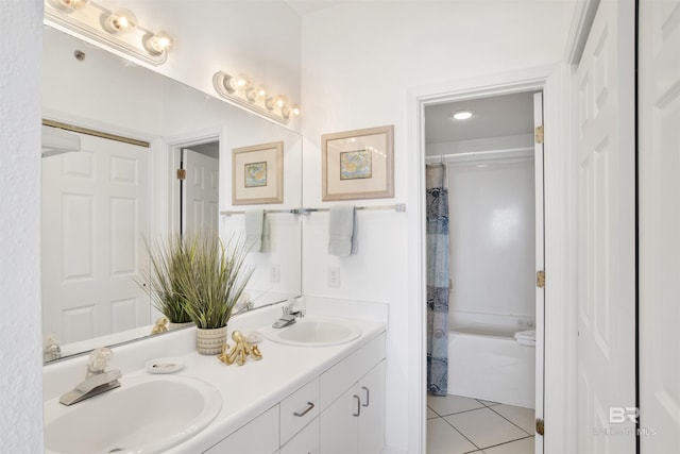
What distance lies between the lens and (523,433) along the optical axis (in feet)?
8.08

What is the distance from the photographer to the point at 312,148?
7.68ft

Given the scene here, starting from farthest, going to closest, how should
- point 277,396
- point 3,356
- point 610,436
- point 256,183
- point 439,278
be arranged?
1. point 439,278
2. point 256,183
3. point 277,396
4. point 610,436
5. point 3,356

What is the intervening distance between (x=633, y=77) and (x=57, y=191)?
1632 millimetres

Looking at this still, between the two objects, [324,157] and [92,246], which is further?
[324,157]

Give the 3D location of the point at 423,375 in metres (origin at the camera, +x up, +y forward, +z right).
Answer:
(-0.82, 2.07, 0.46)

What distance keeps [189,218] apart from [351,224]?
0.88 metres

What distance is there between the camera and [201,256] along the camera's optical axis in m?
1.60

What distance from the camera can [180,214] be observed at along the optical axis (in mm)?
1606

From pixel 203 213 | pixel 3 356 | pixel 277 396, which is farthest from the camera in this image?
pixel 203 213

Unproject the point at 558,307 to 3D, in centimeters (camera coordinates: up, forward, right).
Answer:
(-38, 175, 102)

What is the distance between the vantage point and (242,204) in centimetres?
201

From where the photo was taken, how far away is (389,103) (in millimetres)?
2121

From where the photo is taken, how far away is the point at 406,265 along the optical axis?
6.75 feet

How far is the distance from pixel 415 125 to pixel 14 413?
1986 millimetres

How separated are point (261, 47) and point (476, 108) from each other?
5.35 feet

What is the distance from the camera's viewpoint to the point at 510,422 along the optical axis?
2.60 m

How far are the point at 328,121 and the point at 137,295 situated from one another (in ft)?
4.72

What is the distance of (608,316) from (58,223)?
1.66 metres

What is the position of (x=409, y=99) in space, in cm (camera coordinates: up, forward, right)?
(70, 206, 38)

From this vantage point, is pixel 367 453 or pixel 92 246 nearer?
pixel 92 246

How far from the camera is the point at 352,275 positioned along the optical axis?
221 centimetres

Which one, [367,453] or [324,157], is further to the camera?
[324,157]
